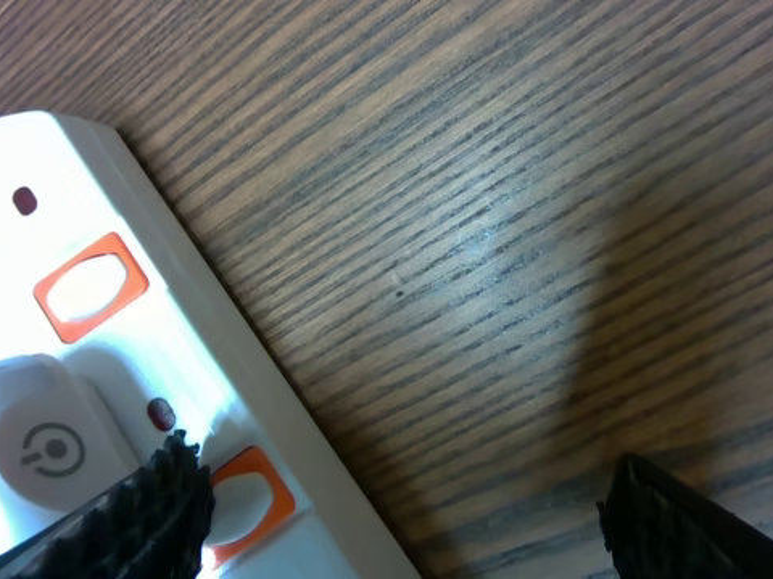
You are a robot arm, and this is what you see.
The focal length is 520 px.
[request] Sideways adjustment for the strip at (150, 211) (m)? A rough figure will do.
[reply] 0.06 m left.
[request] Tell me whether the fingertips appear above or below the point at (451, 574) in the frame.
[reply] Above.
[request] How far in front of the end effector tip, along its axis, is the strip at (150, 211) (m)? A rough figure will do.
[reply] 0.04 m.
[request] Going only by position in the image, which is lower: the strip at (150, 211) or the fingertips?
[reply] The fingertips.
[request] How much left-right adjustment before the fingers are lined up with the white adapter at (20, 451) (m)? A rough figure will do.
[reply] 0.06 m left.
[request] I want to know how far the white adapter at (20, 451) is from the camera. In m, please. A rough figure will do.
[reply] 0.08 m.
